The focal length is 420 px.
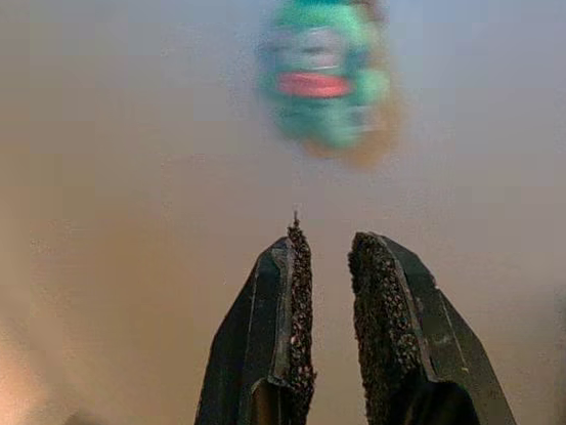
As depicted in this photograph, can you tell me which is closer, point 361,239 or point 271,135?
point 361,239

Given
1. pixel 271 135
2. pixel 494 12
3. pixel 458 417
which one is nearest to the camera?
pixel 458 417

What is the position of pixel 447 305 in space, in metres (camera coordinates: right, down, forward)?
(0.032, 0.018, 0.081)

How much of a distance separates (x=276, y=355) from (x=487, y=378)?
0.115ft

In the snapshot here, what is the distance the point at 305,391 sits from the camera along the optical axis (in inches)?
2.84

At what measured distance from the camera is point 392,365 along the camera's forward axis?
0.245 ft

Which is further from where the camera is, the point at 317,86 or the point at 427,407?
the point at 317,86

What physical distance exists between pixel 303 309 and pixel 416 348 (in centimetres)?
2.2

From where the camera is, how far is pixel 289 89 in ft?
0.828

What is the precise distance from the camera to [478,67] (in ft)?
0.677

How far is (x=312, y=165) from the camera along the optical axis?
0.276m

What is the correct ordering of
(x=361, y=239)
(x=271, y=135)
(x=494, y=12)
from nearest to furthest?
(x=361, y=239) → (x=494, y=12) → (x=271, y=135)

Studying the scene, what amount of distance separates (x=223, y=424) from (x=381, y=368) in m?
0.032

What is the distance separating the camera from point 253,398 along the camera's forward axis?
0.221 feet

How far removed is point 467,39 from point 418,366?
0.612 feet

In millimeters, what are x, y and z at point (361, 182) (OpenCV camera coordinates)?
(51, -19, 268)

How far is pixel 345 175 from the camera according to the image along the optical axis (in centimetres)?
27.0

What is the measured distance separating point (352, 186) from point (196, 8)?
0.149m

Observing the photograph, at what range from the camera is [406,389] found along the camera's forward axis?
0.071m

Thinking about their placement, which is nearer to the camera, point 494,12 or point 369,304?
point 369,304

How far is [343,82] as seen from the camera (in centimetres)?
23.5

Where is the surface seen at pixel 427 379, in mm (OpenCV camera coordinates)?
(23, 27, 67)

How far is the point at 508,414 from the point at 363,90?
198mm
